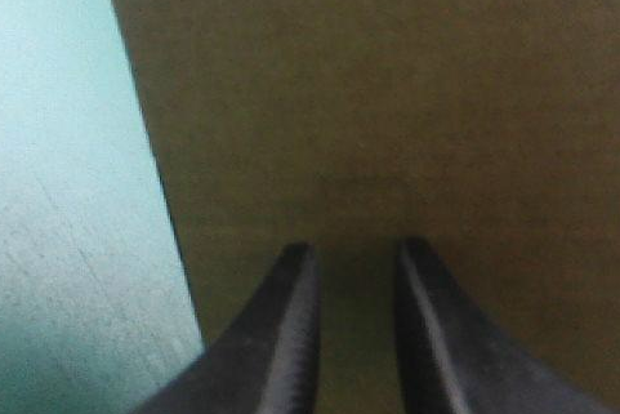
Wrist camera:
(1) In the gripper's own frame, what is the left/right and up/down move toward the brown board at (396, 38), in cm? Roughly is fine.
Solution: right by 1 / up by 5
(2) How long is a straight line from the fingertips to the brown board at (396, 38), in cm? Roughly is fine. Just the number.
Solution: 5
